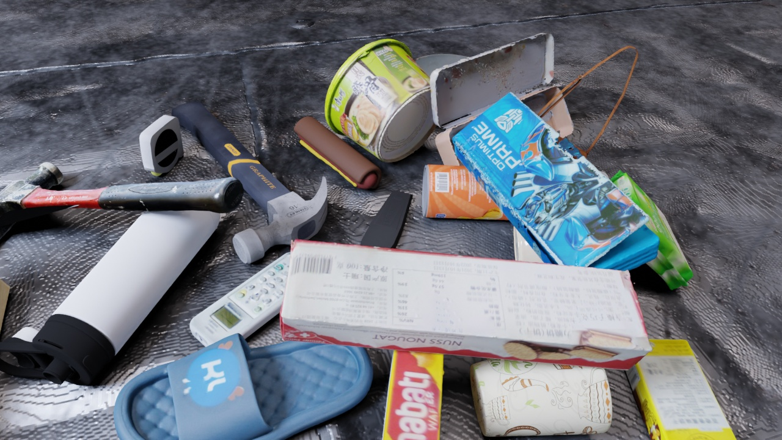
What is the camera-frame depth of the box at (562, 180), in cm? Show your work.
Edges: (476, 117), (630, 269)
Actual size across the line of sight ~ 21.7 cm
Size in the image = sqrt((630 - 476)**2 + (269 - 117)**2) = 216 px
Focal length ~ 560 px
Depth = focal length * actual size / size in the image = 560 * 21.7 / 216 = 56.3 cm
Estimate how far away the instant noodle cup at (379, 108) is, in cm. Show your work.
Edges: (383, 39), (383, 161)
Actual size across the line of sight ~ 16.0 cm
Size in the image = 161 - 39 = 122 px
Depth = focal length * actual size / size in the image = 560 * 16.0 / 122 = 73.4 cm
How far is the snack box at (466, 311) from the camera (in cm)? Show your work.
Edges: (285, 290), (645, 323)
Actual size across the line of sight ~ 28.1 cm
Size in the image = sqrt((645 - 285)**2 + (323 - 290)**2) = 362 px
Depth = focal length * actual size / size in the image = 560 * 28.1 / 362 = 43.5 cm
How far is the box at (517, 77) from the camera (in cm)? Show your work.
Edges: (435, 138), (566, 104)
Actual size across the line of sight ~ 17.8 cm
Size in the image = sqrt((566 - 435)**2 + (138 - 104)**2) = 135 px
Depth = focal length * actual size / size in the image = 560 * 17.8 / 135 = 73.8 cm
